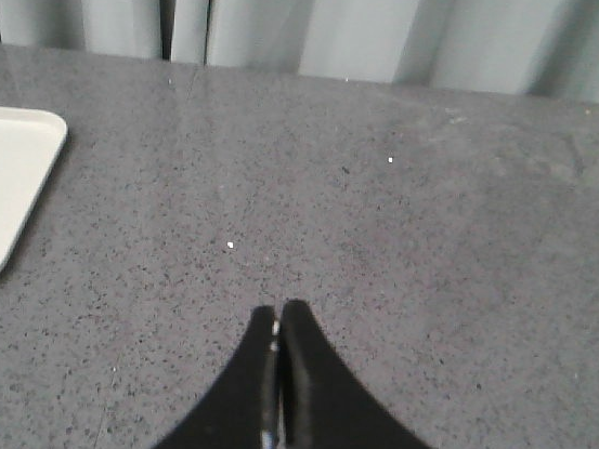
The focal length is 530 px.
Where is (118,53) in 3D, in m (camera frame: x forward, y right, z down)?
(0.622, -0.216, -0.204)

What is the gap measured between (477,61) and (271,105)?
0.908 feet

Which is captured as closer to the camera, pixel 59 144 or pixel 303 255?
pixel 303 255

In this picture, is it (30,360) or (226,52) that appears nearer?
(30,360)

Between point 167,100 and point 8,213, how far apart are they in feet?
0.706

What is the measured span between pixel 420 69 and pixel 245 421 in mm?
673

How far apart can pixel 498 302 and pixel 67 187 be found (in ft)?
1.181

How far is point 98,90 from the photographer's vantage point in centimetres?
55.6

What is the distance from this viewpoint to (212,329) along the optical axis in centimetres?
36.6

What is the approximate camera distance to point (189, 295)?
0.383 meters

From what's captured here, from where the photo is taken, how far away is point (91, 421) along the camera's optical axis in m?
0.310

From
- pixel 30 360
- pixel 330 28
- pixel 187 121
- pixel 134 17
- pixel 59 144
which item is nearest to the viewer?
pixel 30 360

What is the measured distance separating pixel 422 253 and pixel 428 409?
0.138 m

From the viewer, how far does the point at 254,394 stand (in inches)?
3.11

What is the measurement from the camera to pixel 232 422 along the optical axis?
2.82 inches

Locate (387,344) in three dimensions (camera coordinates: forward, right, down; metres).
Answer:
(0.379, 0.061, 0.083)

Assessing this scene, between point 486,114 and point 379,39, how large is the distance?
6.08 inches

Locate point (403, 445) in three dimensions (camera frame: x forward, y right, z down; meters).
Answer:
(0.066, 0.012, 0.026)

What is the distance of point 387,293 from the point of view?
0.411 metres

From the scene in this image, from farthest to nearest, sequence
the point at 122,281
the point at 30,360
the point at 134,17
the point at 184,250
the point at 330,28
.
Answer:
1. the point at 330,28
2. the point at 134,17
3. the point at 184,250
4. the point at 122,281
5. the point at 30,360

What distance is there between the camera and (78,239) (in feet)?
1.326

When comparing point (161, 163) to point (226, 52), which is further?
point (226, 52)

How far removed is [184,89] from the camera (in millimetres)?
584
